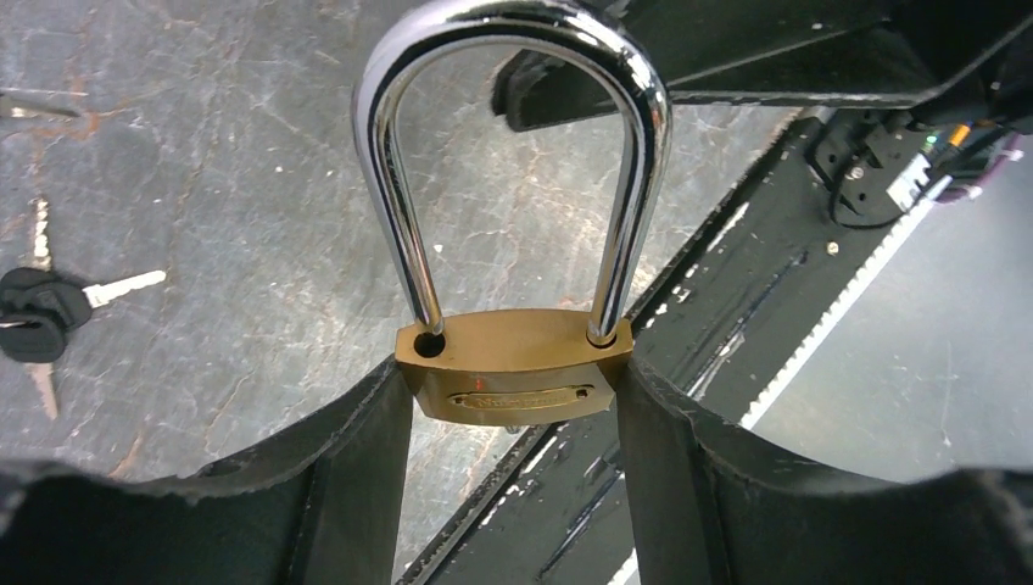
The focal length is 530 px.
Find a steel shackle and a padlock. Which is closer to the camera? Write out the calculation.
Steel shackle: pixel (553, 27), depth ≈ 6.9 cm
Padlock: pixel (521, 366), depth ≈ 12.3 cm
Depths: 6.9 < 12.3
Answer: steel shackle
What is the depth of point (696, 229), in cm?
35.9
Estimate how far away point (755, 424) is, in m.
0.400
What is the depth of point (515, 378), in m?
0.125
